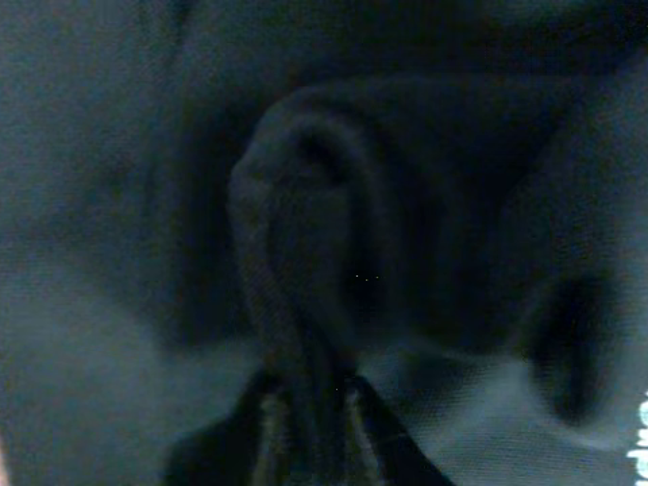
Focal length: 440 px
Measure the straight-line distance from the spot at pixel 204,363 to the spot at pixel 597,89.
(A) 0.058 m (B) 0.126 m
B
What's the distance to the spot at pixel 571,454 from the camera position?
(A) 0.063 m (B) 0.127 m
B
The spot at pixel 525,97 is how far from the camera?
(A) 0.611 m (B) 0.346 m (C) 0.195 m (D) 0.110 m
D
